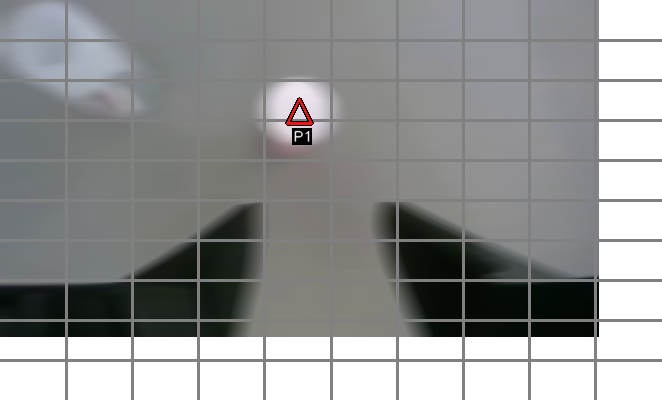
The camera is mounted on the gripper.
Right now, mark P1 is 4.2 centimetres from the gripper tips.
